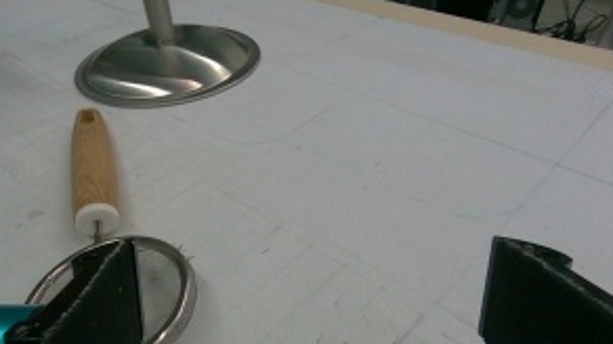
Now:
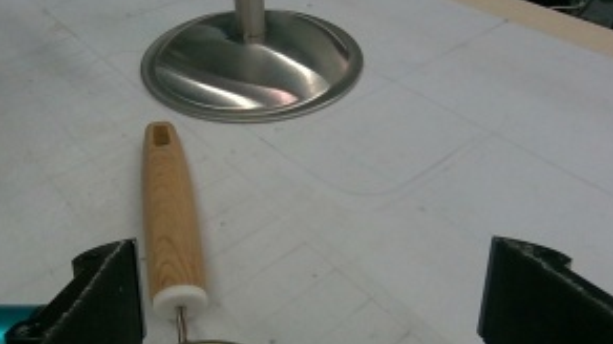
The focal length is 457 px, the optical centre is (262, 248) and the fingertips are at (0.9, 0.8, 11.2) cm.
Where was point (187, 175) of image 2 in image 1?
[110, 144]
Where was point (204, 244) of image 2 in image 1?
[122, 189]
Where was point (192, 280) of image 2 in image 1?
[105, 200]
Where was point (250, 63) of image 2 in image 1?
[165, 62]
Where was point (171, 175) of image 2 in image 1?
[93, 140]
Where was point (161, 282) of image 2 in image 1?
[79, 204]
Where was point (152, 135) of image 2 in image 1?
[79, 117]
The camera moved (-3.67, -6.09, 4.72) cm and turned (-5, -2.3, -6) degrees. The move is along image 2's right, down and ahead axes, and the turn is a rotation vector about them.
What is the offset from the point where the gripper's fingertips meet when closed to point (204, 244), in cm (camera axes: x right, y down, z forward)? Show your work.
Match in image 1: (122, 189)
Lens distortion: small
With the camera's turn undone = (122, 189) rotated by (5, 2.3, 6) degrees = (149, 135)
Parallax in y = 135 - 244 = -109 px
Pixels from centre = 135 - 248 = -113 px
Depth = (focal length * move down - pixels from centre * move ahead) / parallax = (457 * (-6.09) - (-113) * 4.72) / (-109) = (-2783.13 - (-533.36)) / (-109) = -2249.77 / (-109) = 20.6 cm
Right of the camera = (x - centre x) * depth / focal length = (204 - 262) * 20.6 / 457 = -2.6 cm
Down from the camera = (y - centre y) * depth / focal length = (244 - 248) * 20.6 / 457 = -0.2 cm
From the fingertips = (right, down, depth) - fingertips = (-2.6, -0.2, 20.6) - (0.9, 0.8, 11.2) = (-3.5, -1.0, 9.4) cm
Between the fingers? no
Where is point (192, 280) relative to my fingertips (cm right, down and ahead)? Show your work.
Match in image 1: (105, 200)
Lens distortion: small
With the camera's turn undone = (105, 200) rotated by (5, 2.3, 6) degrees = (131, 145)
Parallax in y = 145 - 280 = -135 px
Pixels from centre = 145 - 248 = -103 px
Depth = (focal length * move down - pixels from centre * move ahead) / parallax = (457 * (-6.09) - (-103) * 4.72) / (-135) = (-2783.13 - (-486.16)) / (-135) = -2296.97 / (-135) = 17.0 cm
Right of the camera = (x - centre x) * depth / focal length = (192 - 262) * 17.0 / 457 = -2.6 cm
Down from the camera = (y - centre y) * depth / focal length = (280 - 248) * 17.0 / 457 = 1.2 cm
From the fingertips = (right, down, depth) - fingertips = (-2.6, 1.2, 17.0) - (0.9, 0.8, 11.2) = (-3.5, 0.4, 5.8) cm
Between the fingers? no
